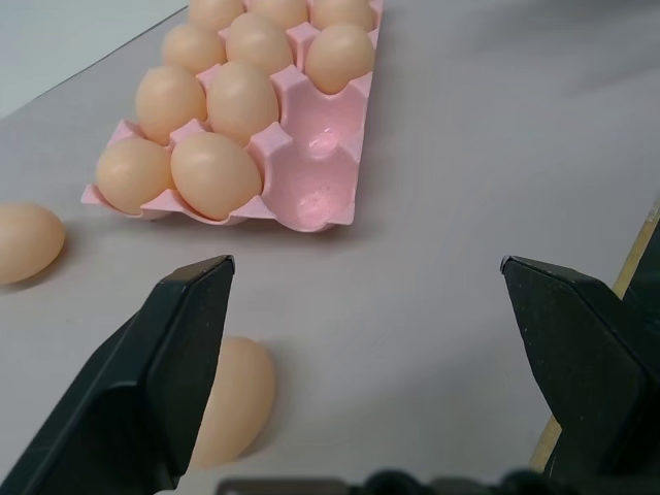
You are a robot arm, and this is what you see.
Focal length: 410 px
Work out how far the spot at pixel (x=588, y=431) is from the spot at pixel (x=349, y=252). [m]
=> 0.134 m
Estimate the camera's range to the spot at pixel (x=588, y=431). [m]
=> 0.070 m
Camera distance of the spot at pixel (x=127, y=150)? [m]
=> 0.194 m
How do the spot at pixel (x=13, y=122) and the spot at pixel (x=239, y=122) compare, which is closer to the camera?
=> the spot at pixel (x=239, y=122)
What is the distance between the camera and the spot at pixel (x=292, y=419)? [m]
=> 0.149 m
